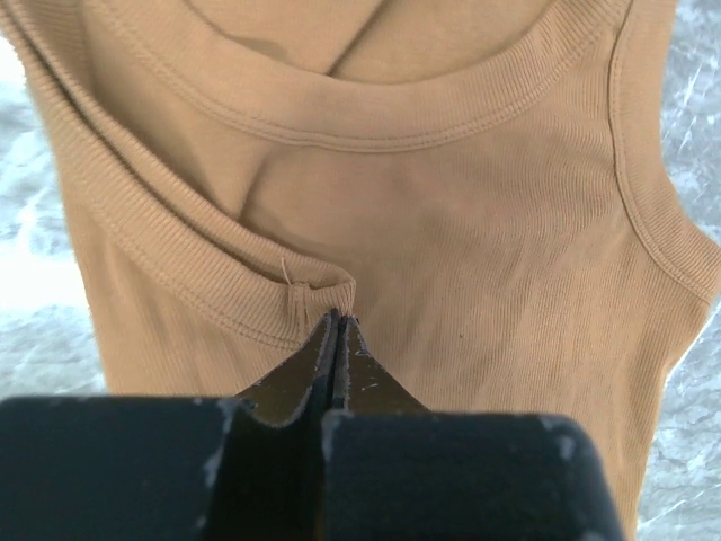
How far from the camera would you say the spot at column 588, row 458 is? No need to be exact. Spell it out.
three centimetres
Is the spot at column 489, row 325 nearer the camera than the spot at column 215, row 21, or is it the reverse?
the spot at column 215, row 21
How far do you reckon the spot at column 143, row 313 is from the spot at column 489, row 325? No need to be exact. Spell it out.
fourteen centimetres
